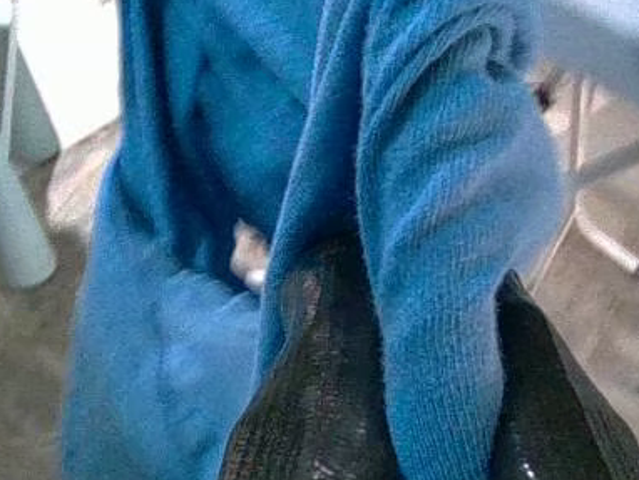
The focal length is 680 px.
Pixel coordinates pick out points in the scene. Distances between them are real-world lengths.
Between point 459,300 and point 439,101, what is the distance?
0.019 metres

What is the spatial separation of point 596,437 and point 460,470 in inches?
0.47

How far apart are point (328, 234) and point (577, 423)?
0.038m

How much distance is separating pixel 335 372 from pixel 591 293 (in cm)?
121.0

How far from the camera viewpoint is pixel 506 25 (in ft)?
0.221

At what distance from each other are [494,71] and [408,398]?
3.4cm

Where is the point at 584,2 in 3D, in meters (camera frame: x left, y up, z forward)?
(-0.148, 0.133, 0.374)

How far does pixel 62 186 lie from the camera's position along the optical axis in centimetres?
108.8

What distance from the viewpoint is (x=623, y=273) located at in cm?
121.3

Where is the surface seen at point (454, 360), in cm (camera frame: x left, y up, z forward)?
(-1.2, -1.0, 5.8)

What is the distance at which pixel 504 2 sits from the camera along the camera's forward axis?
0.067m

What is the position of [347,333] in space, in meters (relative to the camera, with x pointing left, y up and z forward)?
(-0.003, -0.009, 0.065)

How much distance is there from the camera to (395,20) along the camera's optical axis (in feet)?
0.221

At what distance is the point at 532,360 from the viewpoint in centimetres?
6.3

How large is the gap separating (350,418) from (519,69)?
3.9 centimetres

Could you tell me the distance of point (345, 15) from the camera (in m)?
0.073

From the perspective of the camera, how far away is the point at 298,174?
0.280ft

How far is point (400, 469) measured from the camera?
0.188 feet
